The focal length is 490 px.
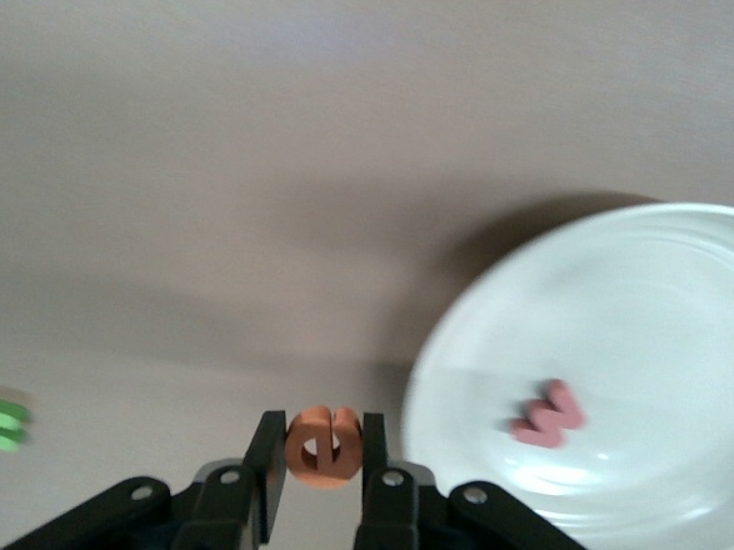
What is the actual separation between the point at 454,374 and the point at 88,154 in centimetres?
18.4

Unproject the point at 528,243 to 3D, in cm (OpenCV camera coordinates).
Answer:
(6.9, -1.4, 20.9)

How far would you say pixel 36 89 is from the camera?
0.185 metres

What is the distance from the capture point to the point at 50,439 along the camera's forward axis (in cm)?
24.8

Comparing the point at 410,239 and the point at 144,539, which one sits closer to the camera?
the point at 144,539

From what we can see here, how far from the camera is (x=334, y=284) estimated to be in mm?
216

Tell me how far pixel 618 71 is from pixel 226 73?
0.150 metres

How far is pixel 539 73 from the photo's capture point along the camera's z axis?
0.184 meters

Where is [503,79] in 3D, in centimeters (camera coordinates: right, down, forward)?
(5.2, -7.5, 18.5)

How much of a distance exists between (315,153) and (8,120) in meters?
0.125

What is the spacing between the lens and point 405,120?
19.1 cm

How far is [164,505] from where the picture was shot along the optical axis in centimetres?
10.9

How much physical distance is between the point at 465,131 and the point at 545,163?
3.6cm

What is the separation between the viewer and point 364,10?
0.176m

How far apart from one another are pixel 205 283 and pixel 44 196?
2.99 inches

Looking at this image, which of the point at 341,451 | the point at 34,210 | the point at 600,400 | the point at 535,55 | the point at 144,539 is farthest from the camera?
the point at 600,400

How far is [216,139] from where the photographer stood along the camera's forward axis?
19.3 centimetres

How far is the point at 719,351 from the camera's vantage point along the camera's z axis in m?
0.223

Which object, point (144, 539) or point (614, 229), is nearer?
point (144, 539)

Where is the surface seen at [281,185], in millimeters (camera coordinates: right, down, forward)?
(-35, -37, 200)

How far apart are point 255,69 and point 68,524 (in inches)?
6.18

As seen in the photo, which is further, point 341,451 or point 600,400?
point 600,400

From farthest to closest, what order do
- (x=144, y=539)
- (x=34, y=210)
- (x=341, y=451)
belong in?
(x=34, y=210), (x=341, y=451), (x=144, y=539)
